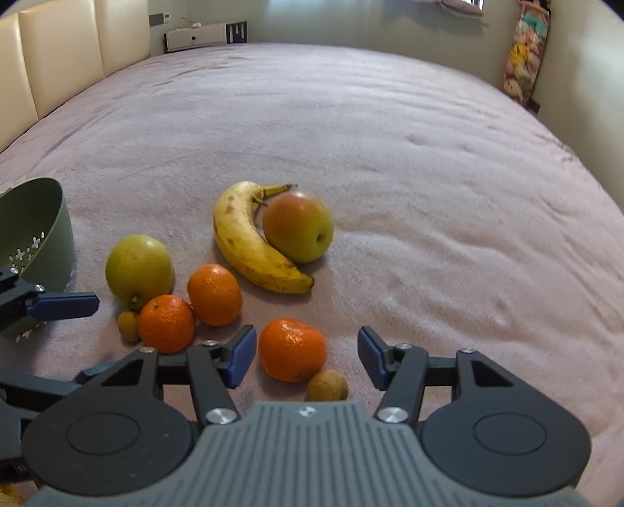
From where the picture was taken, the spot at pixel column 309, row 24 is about 1.602 m away.
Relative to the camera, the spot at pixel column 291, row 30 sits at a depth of 1.647 m.
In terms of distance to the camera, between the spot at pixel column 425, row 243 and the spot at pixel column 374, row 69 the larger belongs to the spot at pixel column 374, row 69.
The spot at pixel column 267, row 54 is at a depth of 0.973 m.
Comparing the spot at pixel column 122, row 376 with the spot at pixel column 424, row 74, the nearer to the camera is the spot at pixel column 122, row 376.
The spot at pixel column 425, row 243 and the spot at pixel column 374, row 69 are 0.834 m apart.
